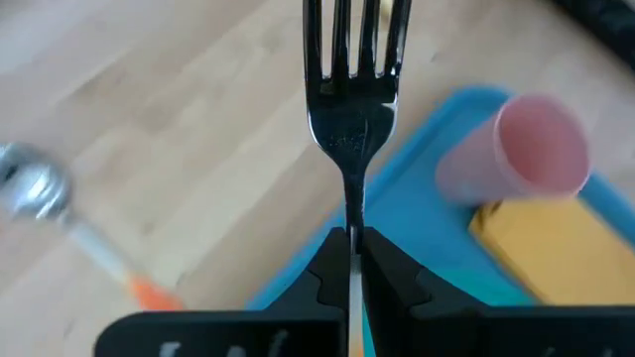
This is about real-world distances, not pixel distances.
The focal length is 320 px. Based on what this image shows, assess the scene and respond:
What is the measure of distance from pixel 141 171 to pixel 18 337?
0.150 metres

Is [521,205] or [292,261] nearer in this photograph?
[292,261]

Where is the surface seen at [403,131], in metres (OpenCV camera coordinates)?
(0.088, -0.053, 0.340)

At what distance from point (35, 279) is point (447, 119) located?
1.305 ft

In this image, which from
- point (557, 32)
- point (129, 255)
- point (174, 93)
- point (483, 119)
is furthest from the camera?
point (557, 32)

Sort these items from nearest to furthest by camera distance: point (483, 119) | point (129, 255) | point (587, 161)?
point (587, 161) < point (129, 255) < point (483, 119)

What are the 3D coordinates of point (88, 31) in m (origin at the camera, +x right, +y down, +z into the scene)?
(-0.220, -0.143, 0.302)

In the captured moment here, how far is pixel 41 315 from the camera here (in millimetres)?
246

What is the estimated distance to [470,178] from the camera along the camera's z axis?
26.7cm

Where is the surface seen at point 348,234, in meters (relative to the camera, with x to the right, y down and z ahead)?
(0.009, 0.016, 0.100)

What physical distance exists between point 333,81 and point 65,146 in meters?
0.288

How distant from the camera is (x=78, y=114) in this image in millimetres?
284

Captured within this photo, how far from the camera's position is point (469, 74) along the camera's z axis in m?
0.373

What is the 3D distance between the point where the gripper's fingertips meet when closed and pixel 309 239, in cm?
19.1

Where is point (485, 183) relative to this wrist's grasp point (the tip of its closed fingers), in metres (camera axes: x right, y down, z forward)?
(0.120, -0.017, 0.142)

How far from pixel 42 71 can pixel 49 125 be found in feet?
0.171

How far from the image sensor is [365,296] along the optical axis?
89 millimetres

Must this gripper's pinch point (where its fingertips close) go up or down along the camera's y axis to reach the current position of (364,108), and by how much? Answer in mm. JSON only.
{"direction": "up", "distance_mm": 42}

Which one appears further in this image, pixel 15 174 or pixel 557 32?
pixel 557 32

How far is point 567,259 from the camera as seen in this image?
326mm

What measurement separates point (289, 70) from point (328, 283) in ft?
0.981

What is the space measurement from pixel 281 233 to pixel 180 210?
0.299 ft

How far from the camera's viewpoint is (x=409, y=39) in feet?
1.210

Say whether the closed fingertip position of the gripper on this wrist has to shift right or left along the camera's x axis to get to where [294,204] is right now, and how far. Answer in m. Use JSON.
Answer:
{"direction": "left", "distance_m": 0.034}

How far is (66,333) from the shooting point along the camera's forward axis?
0.246 meters

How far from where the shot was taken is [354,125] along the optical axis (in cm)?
9.9

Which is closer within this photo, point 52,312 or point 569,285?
point 52,312
